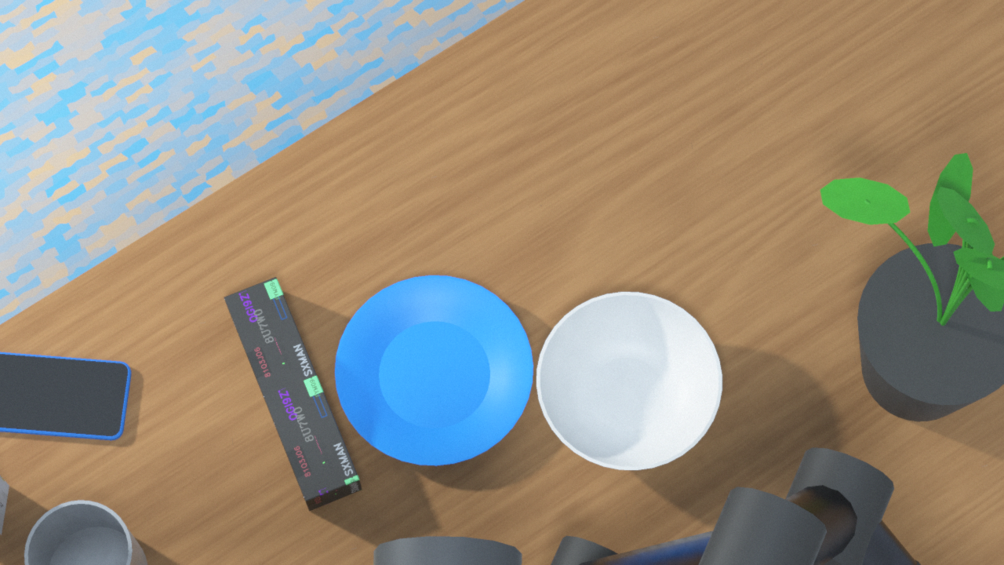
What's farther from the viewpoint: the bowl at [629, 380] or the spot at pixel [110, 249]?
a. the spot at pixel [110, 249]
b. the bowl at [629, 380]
a
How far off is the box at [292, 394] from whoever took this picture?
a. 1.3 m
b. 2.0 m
b
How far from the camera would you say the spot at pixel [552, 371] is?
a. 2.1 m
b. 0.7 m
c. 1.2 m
a
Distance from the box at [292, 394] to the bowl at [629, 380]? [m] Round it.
0.3 m
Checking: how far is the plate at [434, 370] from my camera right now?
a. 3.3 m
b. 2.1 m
b
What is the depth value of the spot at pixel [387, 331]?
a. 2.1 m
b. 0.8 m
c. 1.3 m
a
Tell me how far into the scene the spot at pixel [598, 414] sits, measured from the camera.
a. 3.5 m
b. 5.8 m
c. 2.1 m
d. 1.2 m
c
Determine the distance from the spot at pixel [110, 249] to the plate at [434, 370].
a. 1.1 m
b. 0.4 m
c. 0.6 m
a
